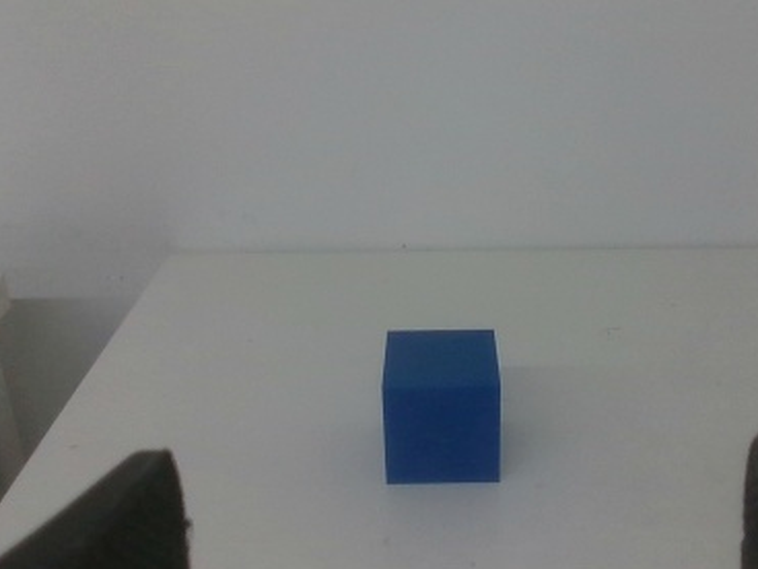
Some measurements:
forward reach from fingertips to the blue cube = 27.5 centimetres
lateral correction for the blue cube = Left 0.5 centimetres
